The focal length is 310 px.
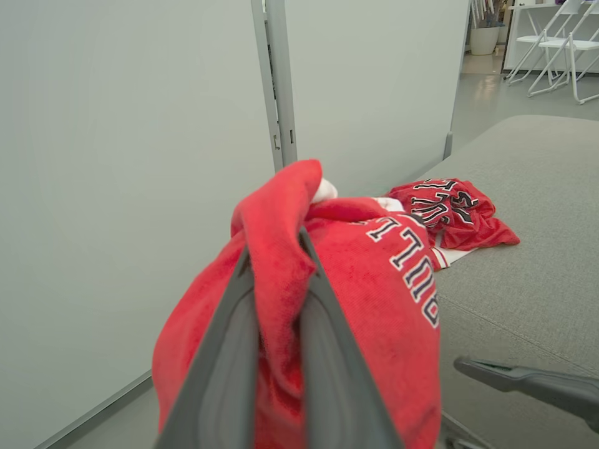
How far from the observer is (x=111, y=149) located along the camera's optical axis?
493 millimetres

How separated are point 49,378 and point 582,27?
154.90 inches

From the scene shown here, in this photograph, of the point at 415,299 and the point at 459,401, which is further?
the point at 459,401

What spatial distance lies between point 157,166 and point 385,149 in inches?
31.92

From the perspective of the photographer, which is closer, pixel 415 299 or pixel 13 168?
pixel 415 299

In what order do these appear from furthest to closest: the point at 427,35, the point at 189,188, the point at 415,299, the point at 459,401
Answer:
the point at 427,35
the point at 189,188
the point at 459,401
the point at 415,299

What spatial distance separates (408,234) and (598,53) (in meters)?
3.787

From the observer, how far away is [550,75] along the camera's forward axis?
2.844 metres

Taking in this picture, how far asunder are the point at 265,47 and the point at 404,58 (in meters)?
0.562

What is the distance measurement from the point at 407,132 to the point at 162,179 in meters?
0.929

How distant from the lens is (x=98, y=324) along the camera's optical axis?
56.4 cm

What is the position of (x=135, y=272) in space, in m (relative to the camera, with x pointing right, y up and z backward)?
(-0.342, -0.100, -0.591)

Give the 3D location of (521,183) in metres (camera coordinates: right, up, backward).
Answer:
(0.491, 0.092, -0.694)

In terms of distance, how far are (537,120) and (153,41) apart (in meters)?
1.203

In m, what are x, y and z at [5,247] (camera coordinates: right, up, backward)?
(-0.471, -0.037, -0.420)

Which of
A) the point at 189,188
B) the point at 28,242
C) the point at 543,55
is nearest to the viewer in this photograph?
the point at 28,242

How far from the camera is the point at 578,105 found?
2375mm

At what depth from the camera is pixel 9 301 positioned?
44.2cm

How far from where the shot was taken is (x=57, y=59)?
15.75 inches

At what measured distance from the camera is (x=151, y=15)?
47.3 cm

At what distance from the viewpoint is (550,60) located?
9.052ft

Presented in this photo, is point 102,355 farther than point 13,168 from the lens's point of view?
Yes

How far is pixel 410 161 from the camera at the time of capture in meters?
1.255
